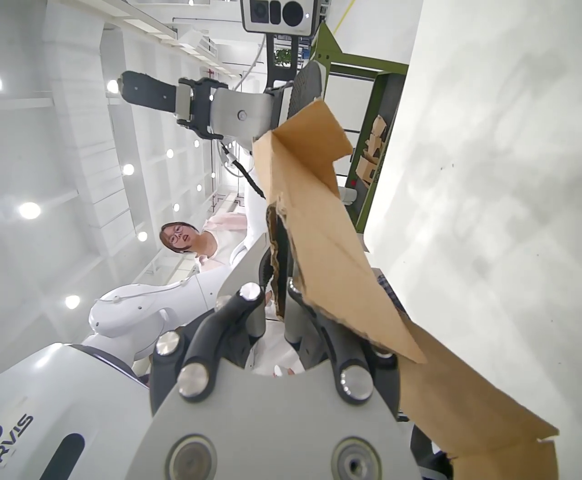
Is point 391,13 set back farther from the camera than point 382,208?
yep
Is point 140,115 set back farther from the camera than point 68,188?
yep
Is point 106,53 set back farther from the camera than point 413,153?
yep
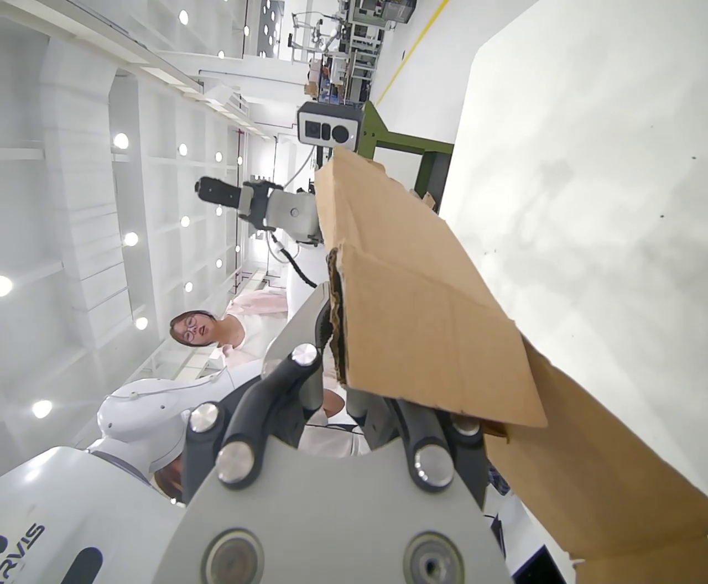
Is point 68,214 set back farther from the camera than the carton seen at 420,310?
yep
Is point 410,333 set back farther from the camera than point 326,89?
nope
Is point 556,273 set back farther from the camera than point 504,239?
nope
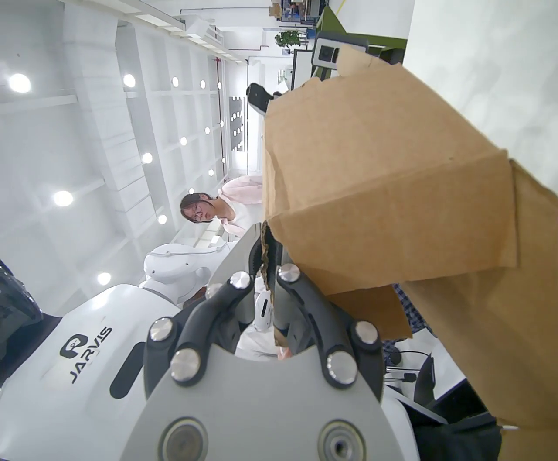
Is point 247,127 set back farther from the camera than point 392,256?
yep
Is point 103,63 set back farther from the camera than the carton seen at 383,197?
yep
Is point 180,36 set back farther from the camera than point 116,32?
yep
